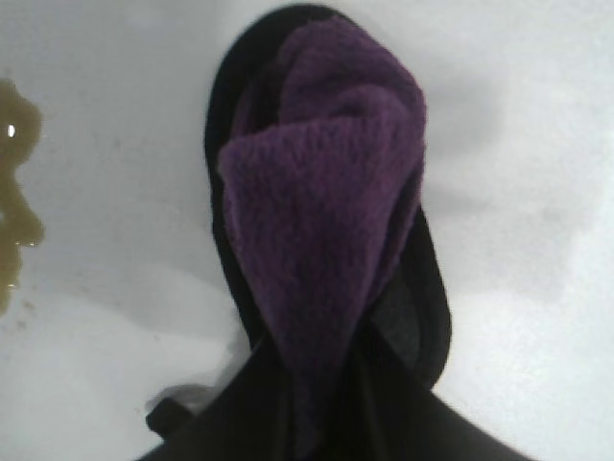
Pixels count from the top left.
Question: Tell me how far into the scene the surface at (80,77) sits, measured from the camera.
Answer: 0.120 m

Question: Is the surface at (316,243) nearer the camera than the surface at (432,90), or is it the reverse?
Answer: The surface at (316,243)

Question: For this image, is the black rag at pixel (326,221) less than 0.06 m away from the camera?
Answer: No

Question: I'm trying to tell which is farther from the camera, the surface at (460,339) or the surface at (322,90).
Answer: The surface at (460,339)

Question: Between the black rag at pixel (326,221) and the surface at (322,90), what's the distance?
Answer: 0.033 m

